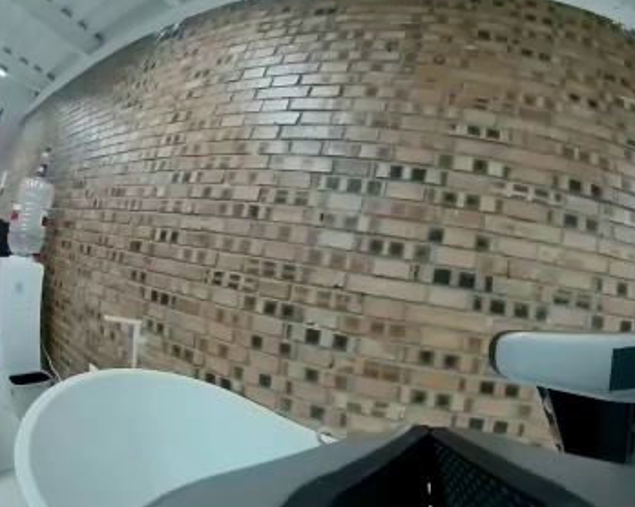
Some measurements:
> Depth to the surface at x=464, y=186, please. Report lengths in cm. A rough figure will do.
74 centimetres
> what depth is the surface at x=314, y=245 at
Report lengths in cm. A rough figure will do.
89 centimetres
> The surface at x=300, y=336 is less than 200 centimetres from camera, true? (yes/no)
yes
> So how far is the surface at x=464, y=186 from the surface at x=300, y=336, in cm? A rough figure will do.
68 centimetres
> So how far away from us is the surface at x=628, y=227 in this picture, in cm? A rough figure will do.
50 centimetres
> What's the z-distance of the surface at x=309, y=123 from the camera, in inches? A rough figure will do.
39 inches
